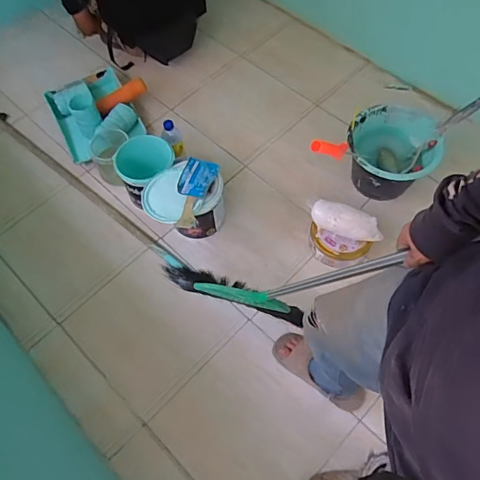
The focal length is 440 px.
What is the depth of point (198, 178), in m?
1.240
